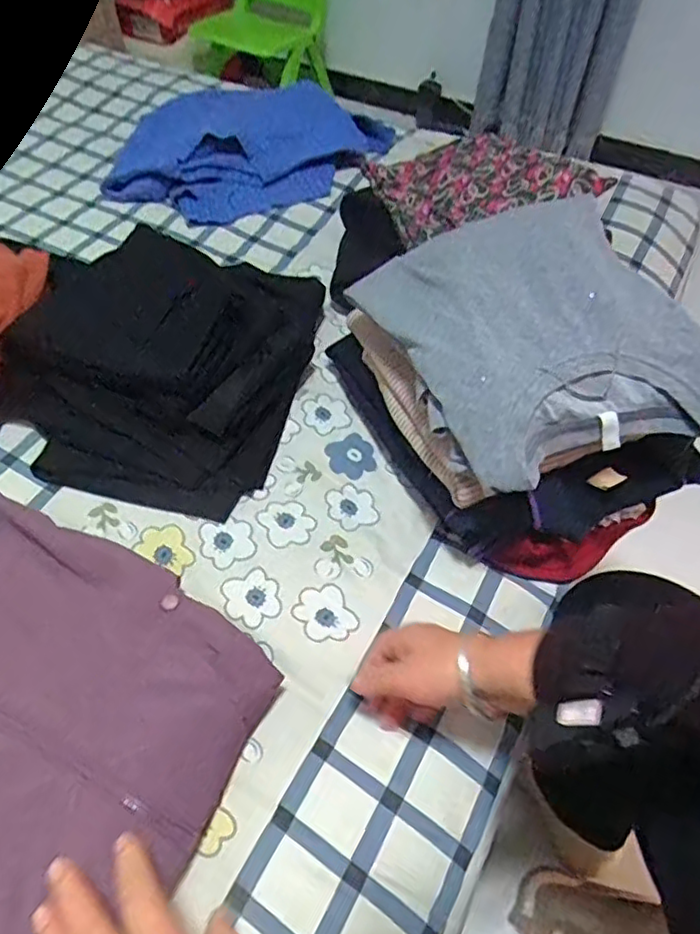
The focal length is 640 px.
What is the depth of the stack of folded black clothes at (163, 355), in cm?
72.7
